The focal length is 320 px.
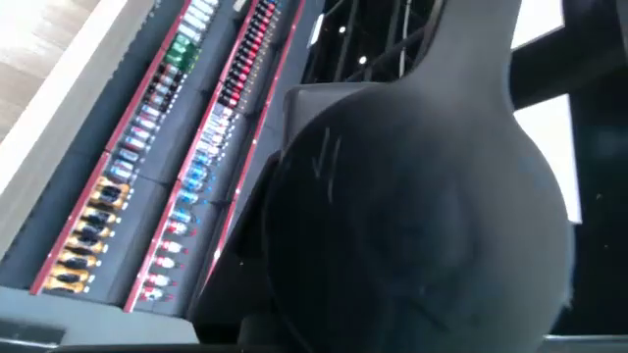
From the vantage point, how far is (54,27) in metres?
0.530

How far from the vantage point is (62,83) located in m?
0.395

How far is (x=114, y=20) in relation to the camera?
0.449 m

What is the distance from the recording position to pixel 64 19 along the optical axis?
54.6 centimetres

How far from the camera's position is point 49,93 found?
0.388 m
